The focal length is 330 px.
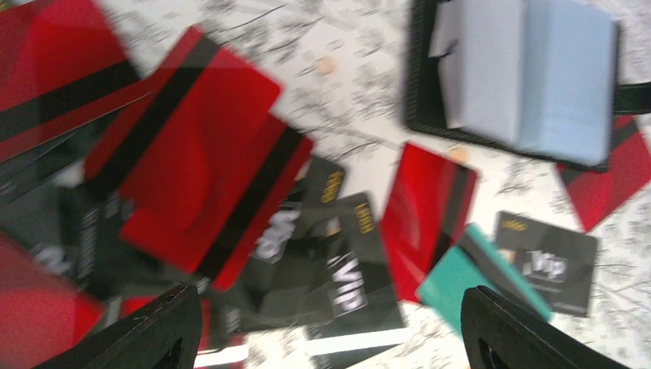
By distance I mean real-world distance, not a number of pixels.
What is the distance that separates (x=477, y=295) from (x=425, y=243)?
105 mm

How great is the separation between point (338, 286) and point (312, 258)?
0.020m

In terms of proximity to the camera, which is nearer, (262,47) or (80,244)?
(80,244)

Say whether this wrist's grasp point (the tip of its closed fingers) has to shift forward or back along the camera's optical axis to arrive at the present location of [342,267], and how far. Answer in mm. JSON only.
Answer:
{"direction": "forward", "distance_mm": 78}

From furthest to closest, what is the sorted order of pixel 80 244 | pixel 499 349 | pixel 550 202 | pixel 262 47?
pixel 550 202 → pixel 262 47 → pixel 80 244 → pixel 499 349

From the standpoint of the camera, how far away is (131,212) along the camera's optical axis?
148mm

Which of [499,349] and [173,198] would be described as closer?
[499,349]

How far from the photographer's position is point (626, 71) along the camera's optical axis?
0.772 feet

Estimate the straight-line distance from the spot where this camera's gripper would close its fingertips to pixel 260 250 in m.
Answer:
0.075

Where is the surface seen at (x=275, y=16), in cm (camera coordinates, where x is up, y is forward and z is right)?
(8.6, 17.0, -2.7)

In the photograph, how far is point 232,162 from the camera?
0.160m

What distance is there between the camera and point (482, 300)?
8.1 centimetres

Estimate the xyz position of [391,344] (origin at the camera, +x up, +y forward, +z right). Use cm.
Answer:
(-8.7, 18.0, 3.5)

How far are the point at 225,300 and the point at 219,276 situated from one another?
0.040ft

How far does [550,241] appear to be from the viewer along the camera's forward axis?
21.1 cm

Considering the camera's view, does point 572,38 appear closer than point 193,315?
No

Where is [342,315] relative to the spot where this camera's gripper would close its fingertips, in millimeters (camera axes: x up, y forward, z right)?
(-34, 78, 6)

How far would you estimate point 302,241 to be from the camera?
0.168 metres

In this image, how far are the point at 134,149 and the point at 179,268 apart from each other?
2.27 inches

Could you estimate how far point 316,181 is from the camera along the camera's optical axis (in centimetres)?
17.2

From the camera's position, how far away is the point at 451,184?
19.4 cm

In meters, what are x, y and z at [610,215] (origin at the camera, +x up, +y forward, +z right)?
(-0.022, 0.226, 0.195)

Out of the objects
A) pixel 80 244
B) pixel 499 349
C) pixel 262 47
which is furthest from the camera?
pixel 262 47

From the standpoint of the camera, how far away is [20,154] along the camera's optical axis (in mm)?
138

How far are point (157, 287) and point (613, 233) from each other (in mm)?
285

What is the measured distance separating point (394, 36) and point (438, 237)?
0.117 m

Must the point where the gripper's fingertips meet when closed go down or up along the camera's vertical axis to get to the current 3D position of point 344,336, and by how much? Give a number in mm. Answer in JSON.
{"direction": "down", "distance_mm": 45}
